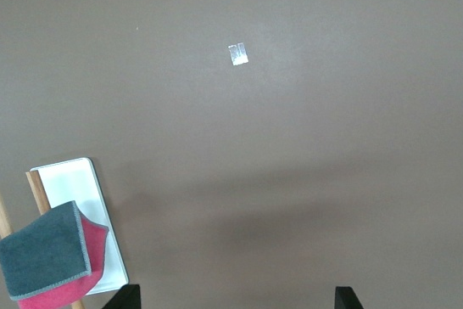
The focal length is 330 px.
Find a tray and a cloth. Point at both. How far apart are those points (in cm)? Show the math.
Tray: pixel (67, 183), depth ≈ 54.8 cm
Cloth: pixel (47, 257), depth ≈ 44.7 cm
Gap in the image plane ≈ 10.2 cm
Depth gap = 54.8 - 44.7 = 10.1 cm
Distance = sqrt(gap in the image plane^2 + depth gap^2) = sqrt(10.2^2 + 10.1^2) = 14.4 cm
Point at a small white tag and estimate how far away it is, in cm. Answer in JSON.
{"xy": [237, 54], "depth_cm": 50.1}
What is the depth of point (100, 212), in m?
0.555
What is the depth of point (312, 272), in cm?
56.9
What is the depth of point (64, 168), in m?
0.542
